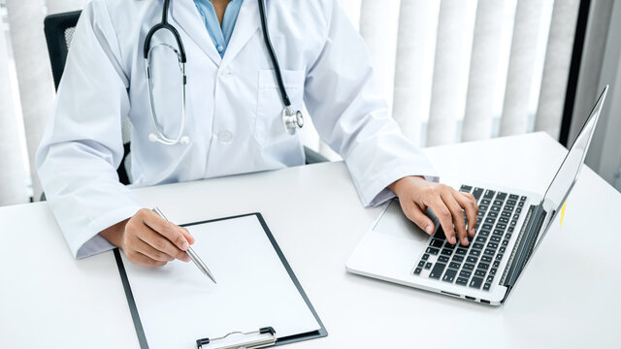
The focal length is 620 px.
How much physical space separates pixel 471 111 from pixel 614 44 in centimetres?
55

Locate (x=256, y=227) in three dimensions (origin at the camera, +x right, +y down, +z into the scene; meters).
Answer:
(-0.09, 0.09, 1.01)

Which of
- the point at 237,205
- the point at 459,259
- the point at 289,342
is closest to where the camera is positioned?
the point at 289,342

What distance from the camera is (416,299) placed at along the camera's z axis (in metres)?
0.86

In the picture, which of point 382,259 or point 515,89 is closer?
point 382,259

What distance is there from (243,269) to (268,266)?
0.12 feet

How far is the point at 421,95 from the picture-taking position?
6.82 feet

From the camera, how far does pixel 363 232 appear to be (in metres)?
1.02

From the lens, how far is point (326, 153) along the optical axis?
207 centimetres

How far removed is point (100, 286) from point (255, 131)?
1.50ft

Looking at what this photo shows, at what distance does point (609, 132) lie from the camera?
219cm

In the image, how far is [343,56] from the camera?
126 centimetres

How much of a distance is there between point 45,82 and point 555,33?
5.50ft

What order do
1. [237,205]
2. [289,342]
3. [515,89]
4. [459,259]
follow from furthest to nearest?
[515,89]
[237,205]
[459,259]
[289,342]

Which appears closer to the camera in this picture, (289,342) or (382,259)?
(289,342)

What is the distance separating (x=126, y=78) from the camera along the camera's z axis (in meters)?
1.13

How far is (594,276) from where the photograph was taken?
35.9 inches

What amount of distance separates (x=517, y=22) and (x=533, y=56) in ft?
0.47

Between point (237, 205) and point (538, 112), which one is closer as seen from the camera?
point (237, 205)

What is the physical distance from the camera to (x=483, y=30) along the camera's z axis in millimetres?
2039

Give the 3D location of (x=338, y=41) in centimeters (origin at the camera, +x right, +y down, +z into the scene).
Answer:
(6, -27, 125)

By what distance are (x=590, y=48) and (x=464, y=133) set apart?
533mm

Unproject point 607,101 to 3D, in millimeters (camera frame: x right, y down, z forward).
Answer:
(1055, -260, 2186)
